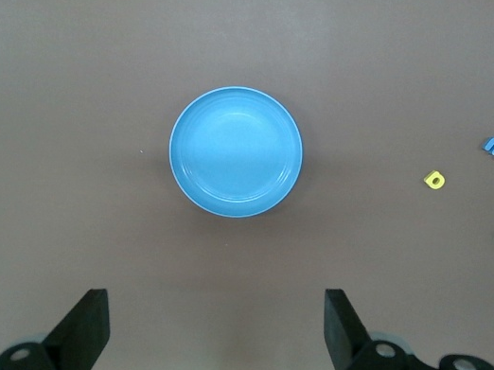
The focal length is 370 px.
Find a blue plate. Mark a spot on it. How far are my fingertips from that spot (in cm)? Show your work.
Where the fingertips would meet: at (217, 297), depth ≈ 16.4 cm
Blue plate: at (236, 147), depth ≈ 55.9 cm
Ahead = object depth - fingertip depth = 55.9 - 16.4 = 39.5 cm
Right of the fingertips ≈ 0.4 cm
Down from the fingertips ≈ -7.9 cm
Straight-line distance = √(ahead² + right² + down²) = √(39.5² + 0.4² + (-7.9)²) = 40.3 cm
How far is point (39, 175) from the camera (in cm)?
58.8
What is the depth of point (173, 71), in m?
0.55
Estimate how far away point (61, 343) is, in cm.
11.4
